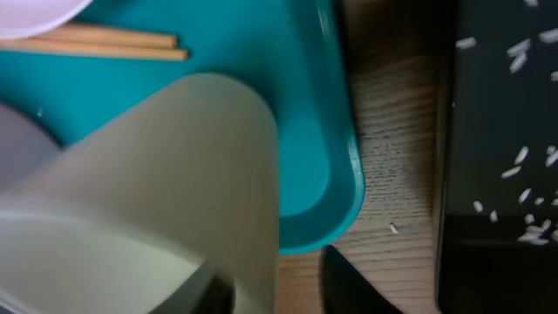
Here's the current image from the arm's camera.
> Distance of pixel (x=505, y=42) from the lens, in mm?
Around 94 millimeters.
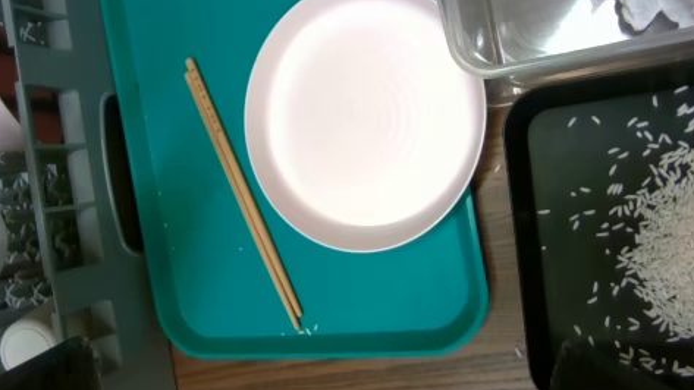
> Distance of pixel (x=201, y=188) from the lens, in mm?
Around 421 millimeters.
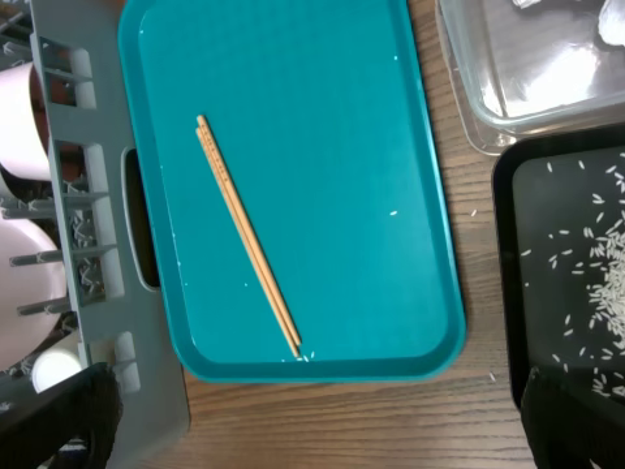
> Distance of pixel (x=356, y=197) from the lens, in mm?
Around 347 millimeters.
